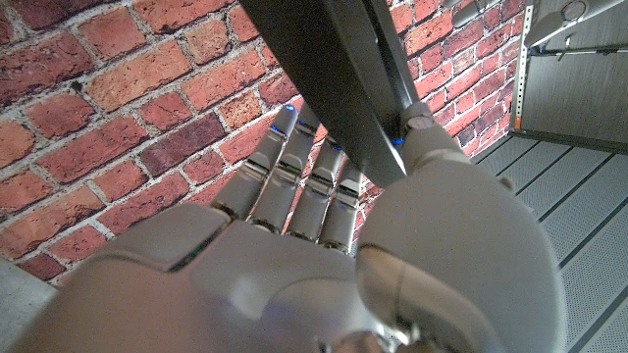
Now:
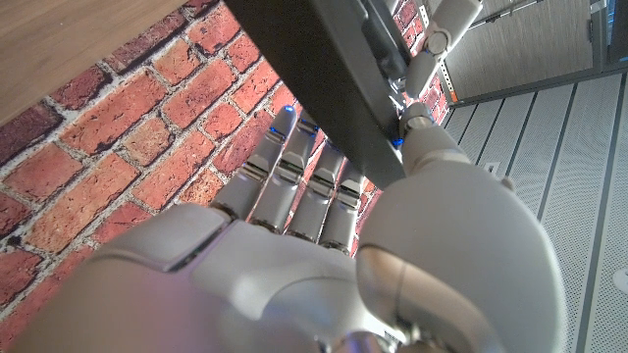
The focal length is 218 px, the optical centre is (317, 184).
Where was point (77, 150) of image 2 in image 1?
[144, 23]
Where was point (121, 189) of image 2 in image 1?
[172, 78]
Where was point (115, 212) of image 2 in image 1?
[162, 96]
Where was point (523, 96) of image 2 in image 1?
[595, 152]
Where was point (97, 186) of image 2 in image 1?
[153, 66]
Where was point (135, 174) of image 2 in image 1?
[188, 68]
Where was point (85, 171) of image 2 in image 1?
[146, 47]
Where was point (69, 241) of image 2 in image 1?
[118, 107]
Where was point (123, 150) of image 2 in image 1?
[183, 40]
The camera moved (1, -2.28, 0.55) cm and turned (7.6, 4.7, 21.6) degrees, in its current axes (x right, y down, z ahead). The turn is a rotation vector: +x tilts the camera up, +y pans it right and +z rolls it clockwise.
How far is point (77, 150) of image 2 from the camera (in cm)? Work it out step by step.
Same point in image 1: (144, 23)
Lens distortion: small, but non-square pixels can throw off triangulation
Estimated depth ≈ 39.8 cm
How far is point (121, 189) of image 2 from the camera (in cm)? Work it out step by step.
Same point in image 1: (172, 78)
Lens distortion: small, but non-square pixels can throw off triangulation
Estimated depth ≈ 43.3 cm
